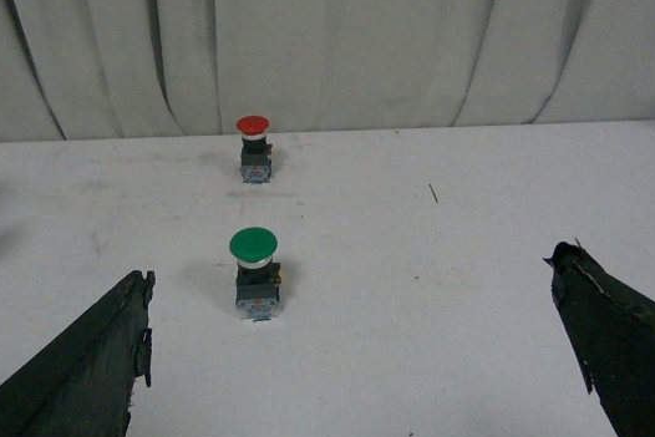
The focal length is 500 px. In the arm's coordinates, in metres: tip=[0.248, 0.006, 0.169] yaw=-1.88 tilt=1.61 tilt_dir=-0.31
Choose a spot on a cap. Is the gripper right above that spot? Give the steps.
Cap: at (254, 245)
Going straight down, the gripper lands: below the image
Gap right in the image ~ -0.044 m
Gap up in the image ~ 0.246 m
Image right, in the arm's axes = (cos(yaw), sin(yaw)) = (cos(-1.88), sin(-1.88)) = (-0.304, -0.953)
Image up, in the arm's axes = (-sin(yaw), cos(yaw)) = (0.953, -0.304)
Move = gap right * image right + gap up * image up = -0.044 * (-0.304, -0.953) + 0.246 * (0.953, -0.304) = (0.248, -0.033) m
New position = tip + move = (0.248, 0.006) + (0.248, -0.033) = (0.496, -0.027) m
Distance to move = sqrt(0.248**2 + (-0.033)**2) = 0.250 m
Lined up (within 0.02 m)? 0.250 >= 0.02, so no
